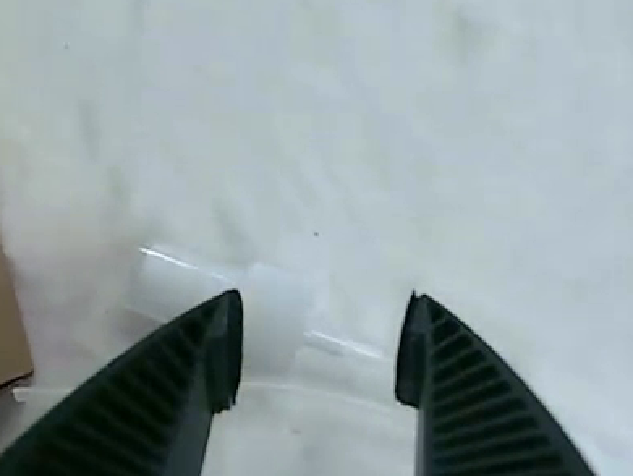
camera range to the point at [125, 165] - 185 millimeters
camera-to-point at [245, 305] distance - 181 millimeters
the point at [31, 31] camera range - 188 millimeters
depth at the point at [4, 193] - 185 millimeters
